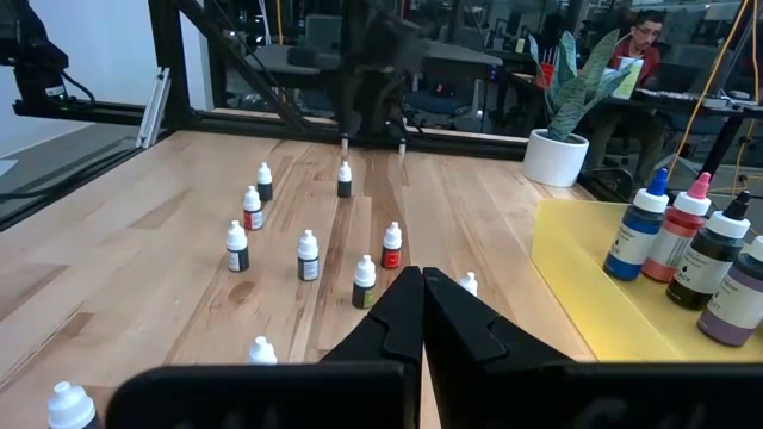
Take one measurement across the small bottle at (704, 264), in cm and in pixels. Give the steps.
Actual size: about 12.1 cm
Edge pixels: (681, 305), (747, 192)
Apparent size = sqrt((747 - 681)^2 + (305 - 192)^2) = 131 px
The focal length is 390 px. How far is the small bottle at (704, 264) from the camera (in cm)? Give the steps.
Depth = focal length * actual size / apparent size = 390 * 12.1 / 131 = 36.0 cm
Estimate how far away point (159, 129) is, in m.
0.673
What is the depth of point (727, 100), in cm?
220.9
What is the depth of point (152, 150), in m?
0.643
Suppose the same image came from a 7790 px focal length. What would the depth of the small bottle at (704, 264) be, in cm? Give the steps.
Depth = focal length * actual size / apparent size = 7790 * 12.1 / 131 = 719.5 cm
